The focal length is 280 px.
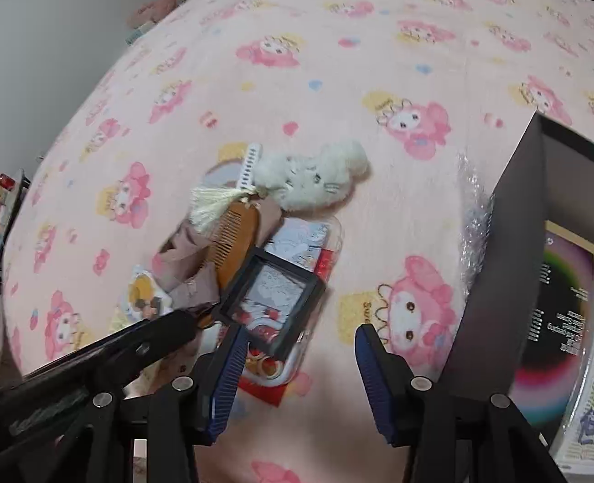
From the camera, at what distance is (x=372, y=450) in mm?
163

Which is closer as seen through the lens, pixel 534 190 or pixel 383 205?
pixel 534 190

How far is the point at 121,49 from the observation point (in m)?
1.28

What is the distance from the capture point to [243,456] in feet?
0.60

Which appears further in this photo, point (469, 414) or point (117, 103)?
point (117, 103)

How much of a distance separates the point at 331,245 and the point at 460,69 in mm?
292

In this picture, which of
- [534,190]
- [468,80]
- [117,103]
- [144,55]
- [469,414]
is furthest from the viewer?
[144,55]

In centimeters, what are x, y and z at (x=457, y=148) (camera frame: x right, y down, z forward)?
(15.6, -9.3, 23.3)

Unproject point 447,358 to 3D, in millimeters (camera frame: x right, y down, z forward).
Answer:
(114, 87, 177)

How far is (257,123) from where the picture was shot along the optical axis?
0.965 feet

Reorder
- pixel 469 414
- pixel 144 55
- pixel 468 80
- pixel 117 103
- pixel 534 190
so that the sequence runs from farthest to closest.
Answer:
pixel 144 55
pixel 117 103
pixel 468 80
pixel 534 190
pixel 469 414

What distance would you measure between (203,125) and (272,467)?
363mm

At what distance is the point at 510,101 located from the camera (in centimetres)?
23.4

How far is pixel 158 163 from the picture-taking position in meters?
0.31

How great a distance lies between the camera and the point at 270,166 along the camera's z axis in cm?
24.3

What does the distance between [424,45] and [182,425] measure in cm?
45.1

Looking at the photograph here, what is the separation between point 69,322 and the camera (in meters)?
0.25

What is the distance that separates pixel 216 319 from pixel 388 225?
0.16 metres

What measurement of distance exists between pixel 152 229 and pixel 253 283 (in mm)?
142

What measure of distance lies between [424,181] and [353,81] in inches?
6.18

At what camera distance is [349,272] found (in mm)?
219

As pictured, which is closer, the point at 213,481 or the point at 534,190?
the point at 534,190

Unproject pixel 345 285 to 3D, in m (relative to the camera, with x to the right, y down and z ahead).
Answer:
(0.038, 0.034, 0.216)
